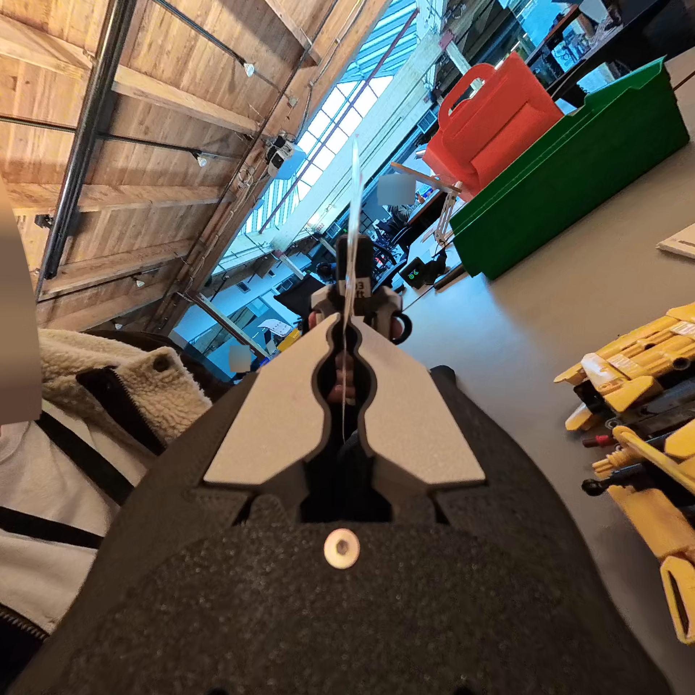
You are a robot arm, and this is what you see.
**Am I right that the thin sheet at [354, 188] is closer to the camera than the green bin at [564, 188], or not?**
yes

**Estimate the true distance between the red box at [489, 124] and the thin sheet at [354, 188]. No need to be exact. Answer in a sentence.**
It comes to 989 millimeters.

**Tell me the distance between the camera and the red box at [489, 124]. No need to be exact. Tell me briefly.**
About 823 millimeters.

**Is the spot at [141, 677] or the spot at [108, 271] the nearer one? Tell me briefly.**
The spot at [141, 677], I think.

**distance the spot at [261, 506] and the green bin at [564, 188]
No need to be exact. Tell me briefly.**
Roughly 532 millimeters.

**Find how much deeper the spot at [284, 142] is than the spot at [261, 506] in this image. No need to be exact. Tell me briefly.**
Approximately 4304 millimeters.

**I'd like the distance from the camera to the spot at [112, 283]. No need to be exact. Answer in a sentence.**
I'd estimate 4522 millimeters.

